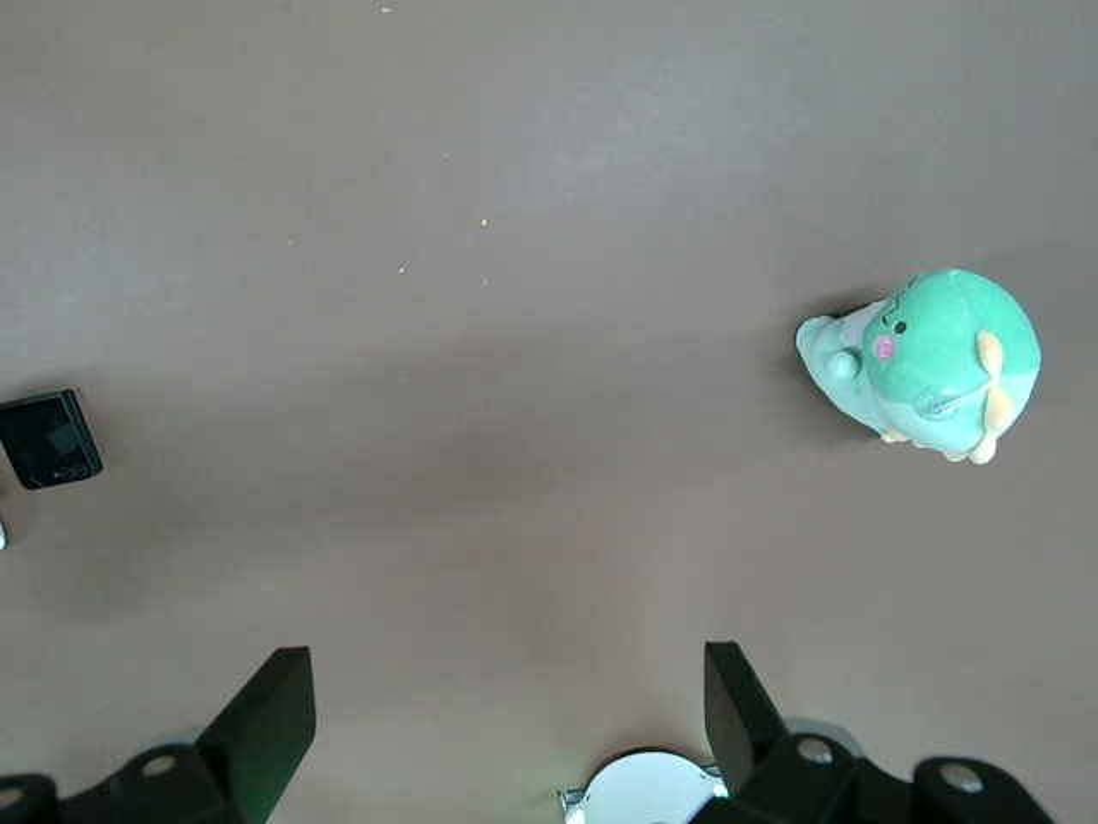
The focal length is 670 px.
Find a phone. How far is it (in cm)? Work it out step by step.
Location: (47, 442)
Edges: (38, 395), (58, 484)
Span in pixels = sqrt((58 - 38)^2 + (484 - 395)^2) = 91 px
Actual span ≈ 8.5 cm
Distance from the camera = focal length * actual span / span in pixels = 670 * 8.5 / 91 = 62.6 cm
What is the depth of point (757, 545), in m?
0.645
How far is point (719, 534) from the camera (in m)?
0.642
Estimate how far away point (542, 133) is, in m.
0.547
